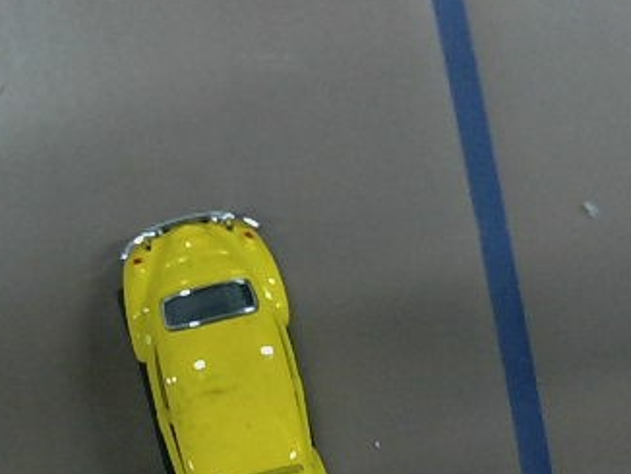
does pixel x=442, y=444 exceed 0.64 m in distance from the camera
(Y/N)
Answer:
N
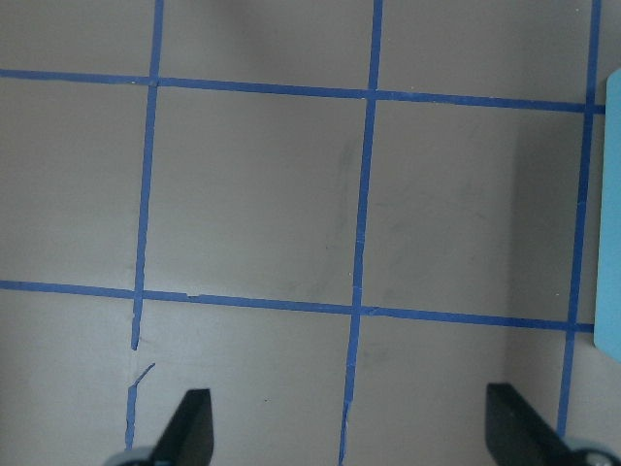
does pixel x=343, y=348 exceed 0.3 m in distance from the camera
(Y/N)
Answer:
Y
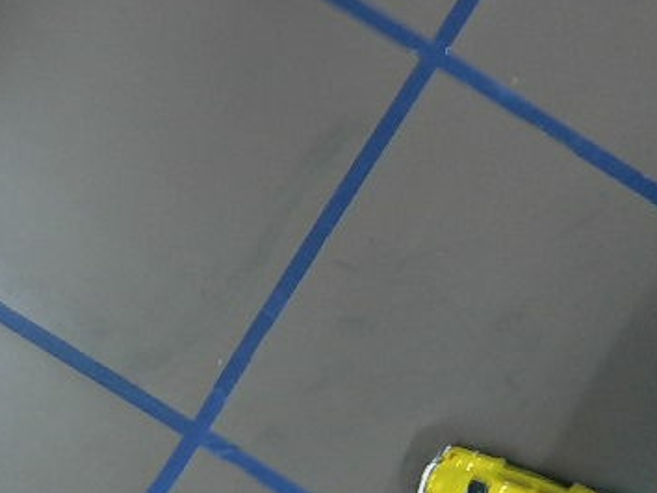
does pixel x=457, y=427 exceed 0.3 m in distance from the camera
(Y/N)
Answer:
Y
